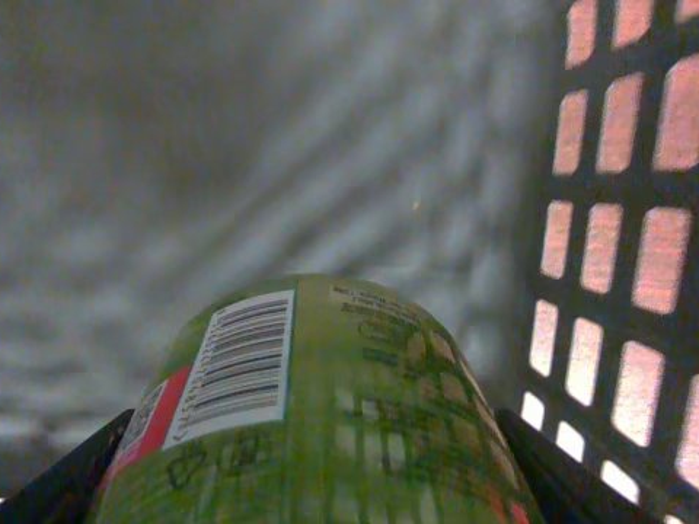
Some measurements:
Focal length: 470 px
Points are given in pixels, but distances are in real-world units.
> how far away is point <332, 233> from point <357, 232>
Roughly 10 mm.
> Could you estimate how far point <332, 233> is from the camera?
Roughly 187 mm.
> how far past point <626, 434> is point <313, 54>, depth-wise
Roughly 42 mm.
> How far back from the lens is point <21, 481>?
Roughly 199 mm.
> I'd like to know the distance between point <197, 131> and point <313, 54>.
Roughly 53 mm.
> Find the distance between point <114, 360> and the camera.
Roughly 192 mm.
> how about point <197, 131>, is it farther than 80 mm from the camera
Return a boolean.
True
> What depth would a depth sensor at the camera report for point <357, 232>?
Roughly 187 mm.
